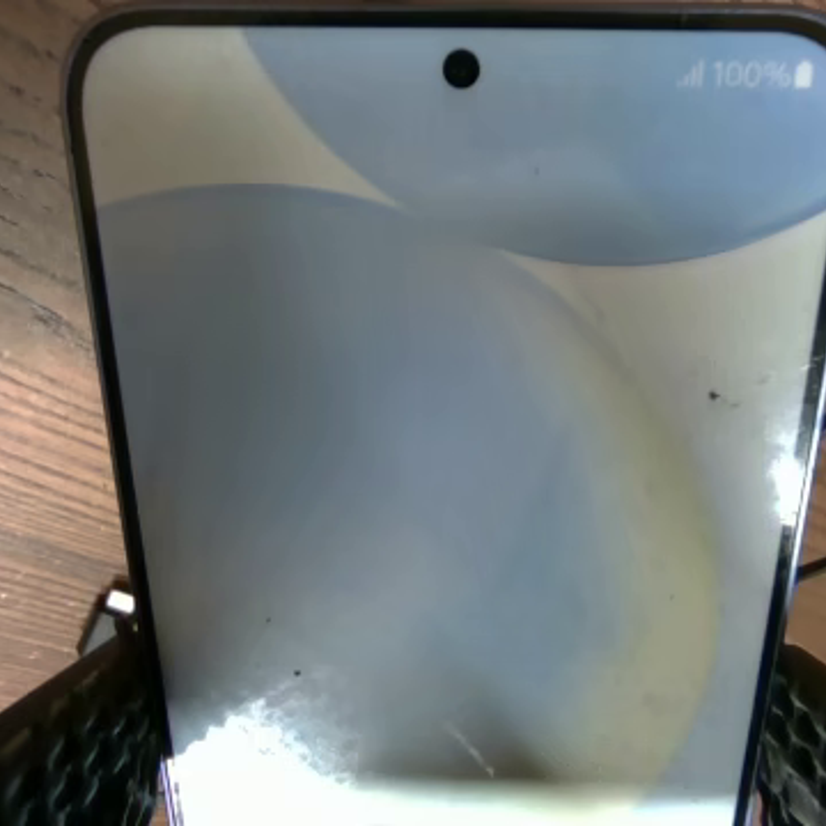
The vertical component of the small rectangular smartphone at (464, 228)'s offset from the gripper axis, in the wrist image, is 0.057 m up.
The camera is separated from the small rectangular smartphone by 0.071 m.
